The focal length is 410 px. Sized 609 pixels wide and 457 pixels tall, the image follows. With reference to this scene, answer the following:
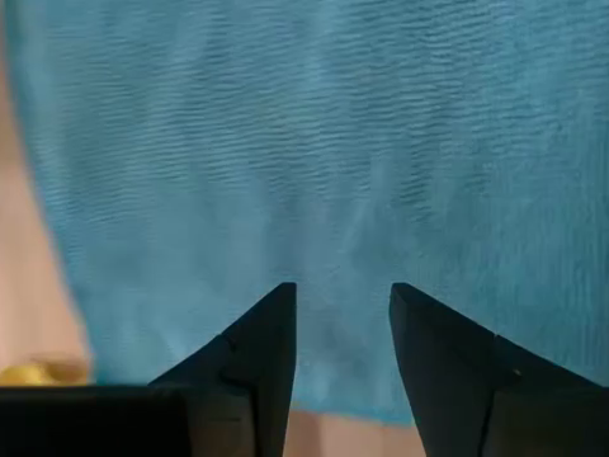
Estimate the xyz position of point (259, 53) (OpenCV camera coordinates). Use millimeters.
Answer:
(-14, -53, 125)

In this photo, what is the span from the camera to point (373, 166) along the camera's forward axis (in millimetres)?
120

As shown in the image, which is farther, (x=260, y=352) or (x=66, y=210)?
(x=66, y=210)

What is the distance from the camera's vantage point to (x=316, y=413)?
0.492 ft

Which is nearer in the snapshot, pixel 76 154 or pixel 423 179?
pixel 423 179

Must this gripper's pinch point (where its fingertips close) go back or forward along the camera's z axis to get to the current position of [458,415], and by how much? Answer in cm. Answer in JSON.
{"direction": "back", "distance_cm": 4.1}

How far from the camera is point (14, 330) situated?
0.21 meters

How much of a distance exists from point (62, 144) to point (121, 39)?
0.05 meters

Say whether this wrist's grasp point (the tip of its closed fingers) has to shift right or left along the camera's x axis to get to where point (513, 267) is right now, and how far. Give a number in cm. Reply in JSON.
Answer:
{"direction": "right", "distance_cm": 4.5}

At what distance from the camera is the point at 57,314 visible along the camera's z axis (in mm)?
194

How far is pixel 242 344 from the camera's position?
69mm

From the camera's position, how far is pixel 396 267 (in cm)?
12.5

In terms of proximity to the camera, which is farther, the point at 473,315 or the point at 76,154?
the point at 76,154

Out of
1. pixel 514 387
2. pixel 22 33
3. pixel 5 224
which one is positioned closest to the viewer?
pixel 514 387

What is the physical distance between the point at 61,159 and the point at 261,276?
0.10 meters

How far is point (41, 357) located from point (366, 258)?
18.1 centimetres

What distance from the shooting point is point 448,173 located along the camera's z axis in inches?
4.43

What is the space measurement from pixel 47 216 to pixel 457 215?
16.8 centimetres

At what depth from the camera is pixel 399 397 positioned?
13.5 centimetres

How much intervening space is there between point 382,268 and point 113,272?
0.374 ft

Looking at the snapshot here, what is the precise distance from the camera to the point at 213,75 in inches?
5.24

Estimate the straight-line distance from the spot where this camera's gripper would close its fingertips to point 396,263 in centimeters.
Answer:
2.4

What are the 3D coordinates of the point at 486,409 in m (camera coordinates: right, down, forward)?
(0.027, 0.027, 0.060)

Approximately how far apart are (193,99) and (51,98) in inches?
2.66

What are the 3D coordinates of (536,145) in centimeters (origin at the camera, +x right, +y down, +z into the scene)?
(5.9, -2.1, 10.3)

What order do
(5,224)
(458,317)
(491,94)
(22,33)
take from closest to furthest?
(458,317) < (491,94) < (22,33) < (5,224)

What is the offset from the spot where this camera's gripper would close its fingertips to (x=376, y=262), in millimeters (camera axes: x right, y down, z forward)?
(10, -10, 18)
